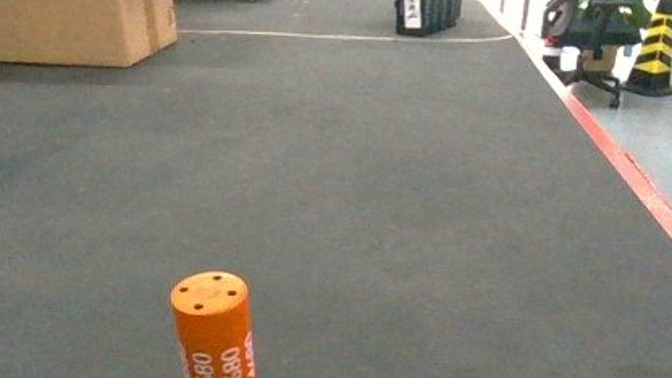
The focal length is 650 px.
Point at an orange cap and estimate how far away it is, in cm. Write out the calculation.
Position in the image: (209, 302)
Edges: (181, 349), (251, 336)
Size in the image = sqrt((251 - 181)**2 + (349 - 336)**2) = 71 px
Physical size ~ 4.2 cm
Depth = focal length * physical size / size in the image = 650 * 4.2 / 71 = 38.5 cm
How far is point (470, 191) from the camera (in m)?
0.740
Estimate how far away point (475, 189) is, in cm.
74.5
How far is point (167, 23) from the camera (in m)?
1.337
